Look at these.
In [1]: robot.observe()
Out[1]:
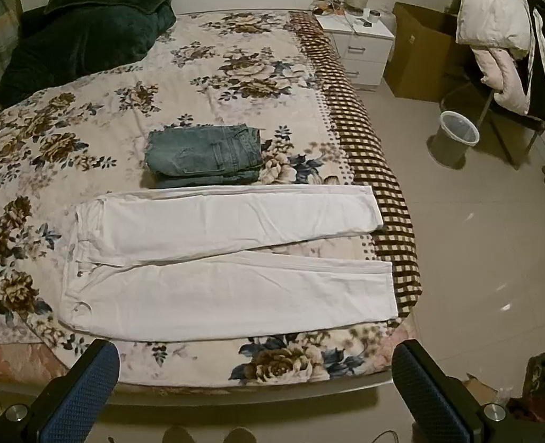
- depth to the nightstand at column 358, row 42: 1693 millimetres
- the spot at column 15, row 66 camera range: 1106 millimetres
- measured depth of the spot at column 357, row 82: 1960 millimetres
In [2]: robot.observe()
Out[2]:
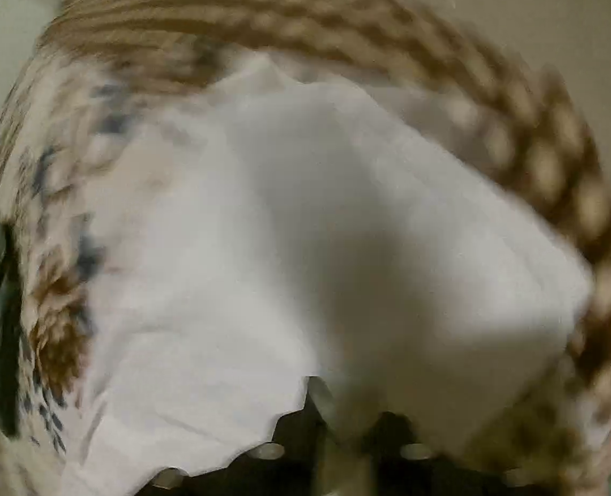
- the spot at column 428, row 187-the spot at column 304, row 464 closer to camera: the spot at column 304, row 464
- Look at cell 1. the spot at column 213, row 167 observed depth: 855 millimetres
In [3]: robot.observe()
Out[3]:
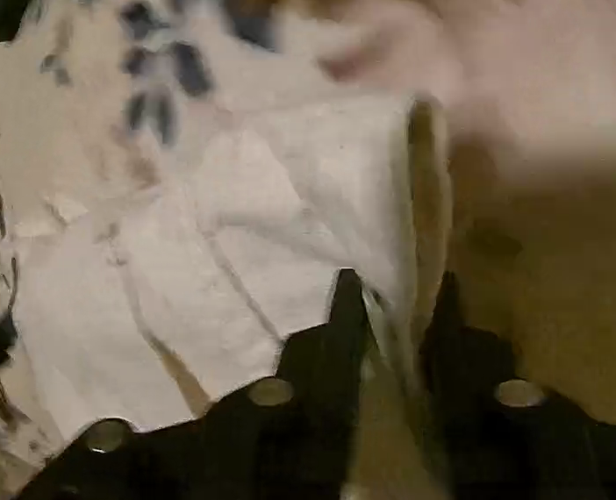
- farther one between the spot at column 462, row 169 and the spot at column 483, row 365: the spot at column 462, row 169
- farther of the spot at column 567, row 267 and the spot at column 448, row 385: the spot at column 567, row 267
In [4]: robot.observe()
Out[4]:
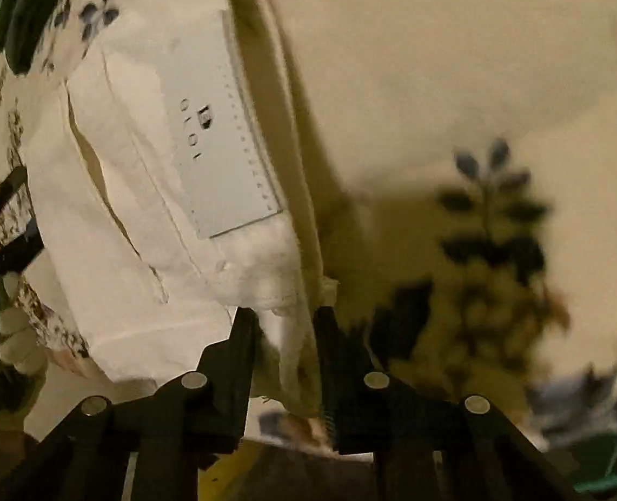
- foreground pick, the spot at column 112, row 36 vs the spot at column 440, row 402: the spot at column 440, row 402
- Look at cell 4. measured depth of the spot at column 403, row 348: 136 millimetres
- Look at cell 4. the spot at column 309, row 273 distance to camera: 114 millimetres
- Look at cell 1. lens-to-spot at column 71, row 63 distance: 1167 millimetres
